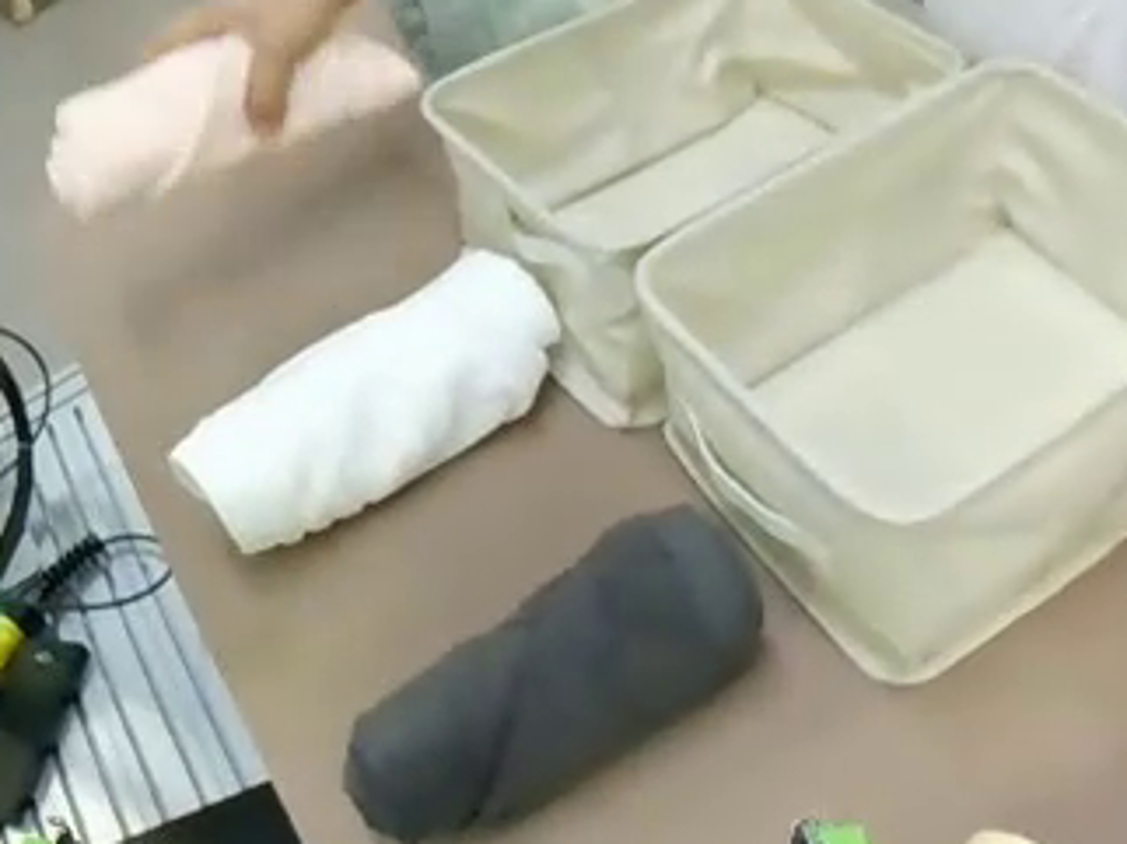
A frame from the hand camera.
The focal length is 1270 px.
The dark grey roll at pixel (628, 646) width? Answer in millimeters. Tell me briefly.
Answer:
The dark grey roll at pixel (628, 646) has a width of 80 mm.
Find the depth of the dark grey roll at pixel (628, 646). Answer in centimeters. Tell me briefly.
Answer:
The range from the camera to the dark grey roll at pixel (628, 646) is 57.2 cm.
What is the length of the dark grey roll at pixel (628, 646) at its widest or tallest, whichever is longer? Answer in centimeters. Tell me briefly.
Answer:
Judging from the image, the dark grey roll at pixel (628, 646) is about 21.3 cm long.
